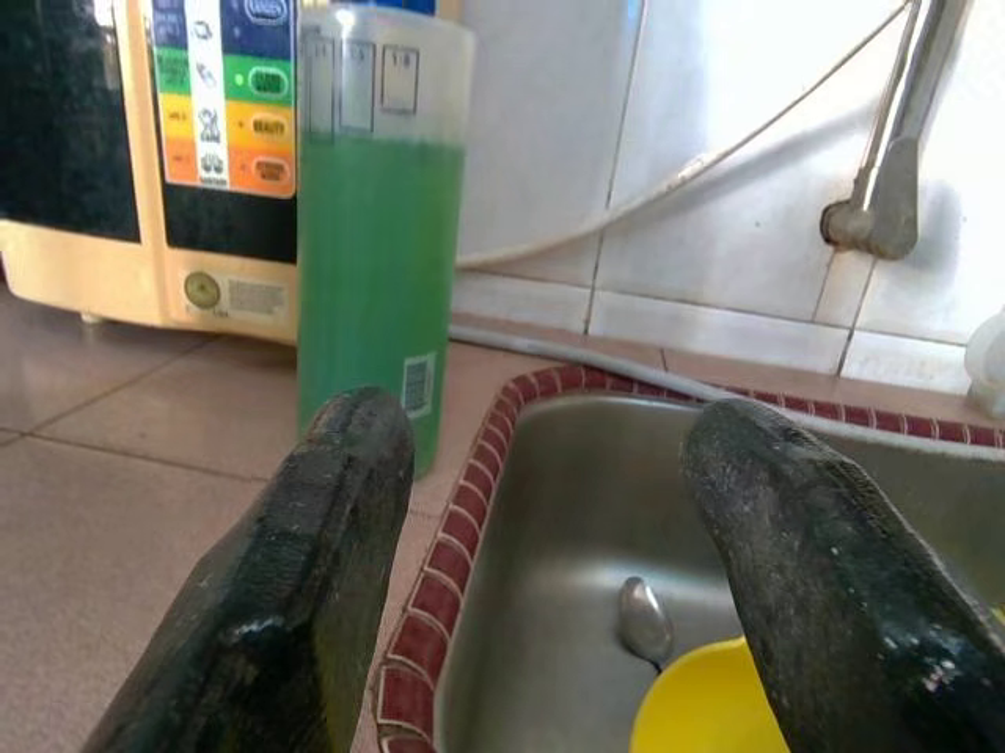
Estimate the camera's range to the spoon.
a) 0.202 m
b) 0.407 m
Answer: b) 0.407 m
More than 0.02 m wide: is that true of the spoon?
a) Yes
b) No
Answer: a) Yes
